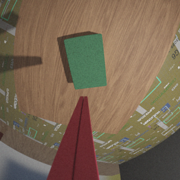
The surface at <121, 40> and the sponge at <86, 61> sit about 9 cm from each other.
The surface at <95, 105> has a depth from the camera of 28 cm.
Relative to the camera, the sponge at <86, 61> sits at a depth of 18 cm.
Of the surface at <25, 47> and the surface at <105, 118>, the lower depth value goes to the surface at <25, 47>.
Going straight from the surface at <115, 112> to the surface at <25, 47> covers 31 cm.
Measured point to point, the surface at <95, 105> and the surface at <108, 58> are 14 cm apart.
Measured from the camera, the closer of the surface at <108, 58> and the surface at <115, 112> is the surface at <108, 58>.
